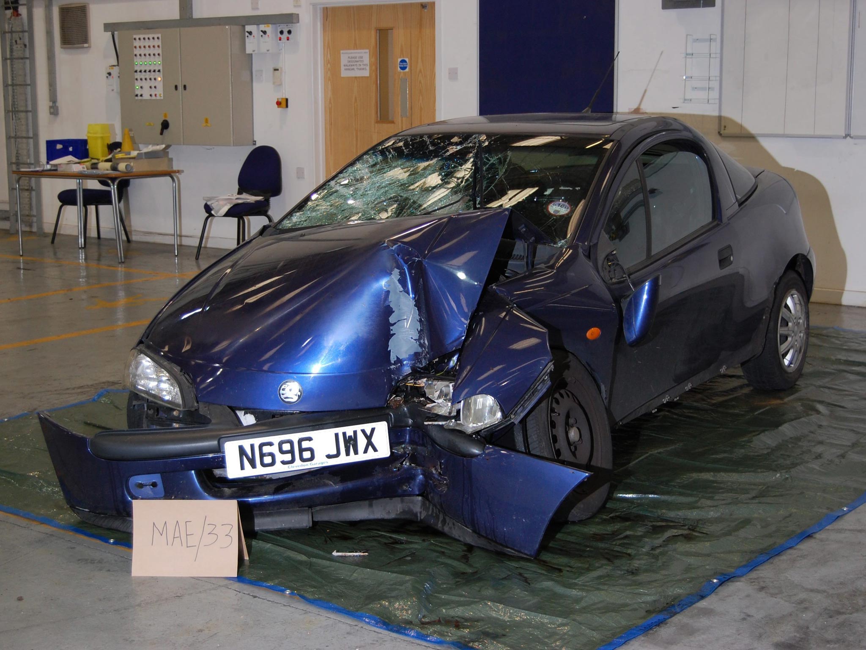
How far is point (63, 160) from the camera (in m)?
10.203
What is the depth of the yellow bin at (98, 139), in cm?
1071.1
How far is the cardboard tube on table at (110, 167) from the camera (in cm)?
978.1
